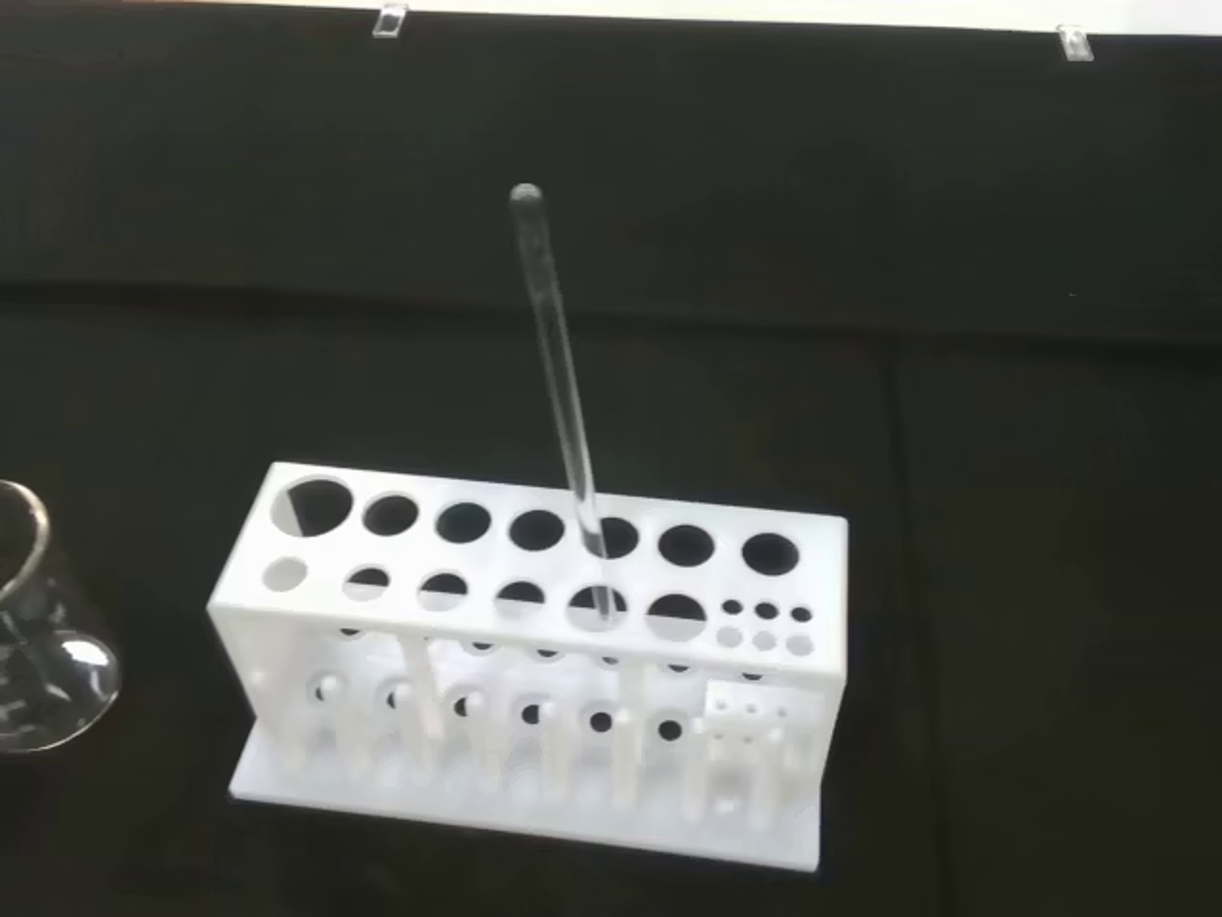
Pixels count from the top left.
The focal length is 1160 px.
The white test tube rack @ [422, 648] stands 0.091 m high.
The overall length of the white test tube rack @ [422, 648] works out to 0.226 m.
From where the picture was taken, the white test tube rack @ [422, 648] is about 0.423 m away.
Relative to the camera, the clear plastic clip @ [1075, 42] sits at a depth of 0.854 m.
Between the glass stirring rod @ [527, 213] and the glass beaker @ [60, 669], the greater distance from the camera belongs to the glass beaker.
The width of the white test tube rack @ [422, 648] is 0.132 m.
